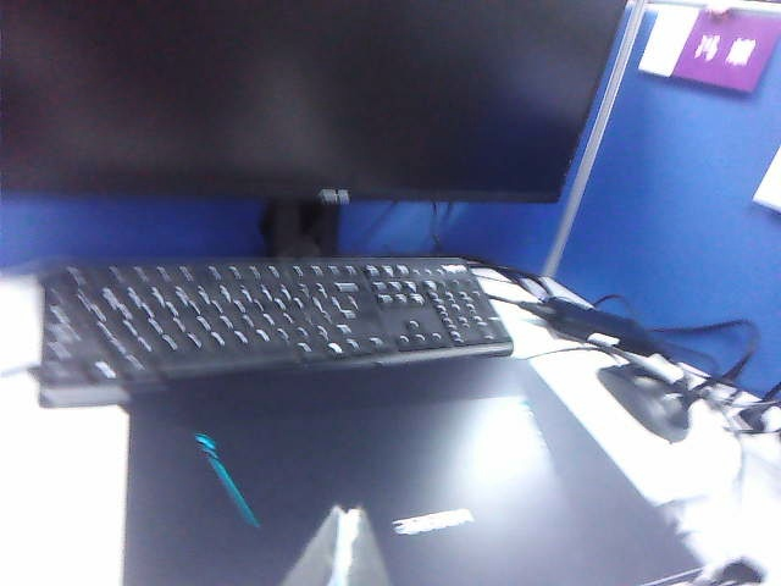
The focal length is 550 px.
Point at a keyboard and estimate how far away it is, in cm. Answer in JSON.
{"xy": [128, 329], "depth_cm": 46.1}
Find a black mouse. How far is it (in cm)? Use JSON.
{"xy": [654, 402], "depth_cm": 52.6}
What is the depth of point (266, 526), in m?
0.33
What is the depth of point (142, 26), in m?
0.40
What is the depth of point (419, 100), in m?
0.53
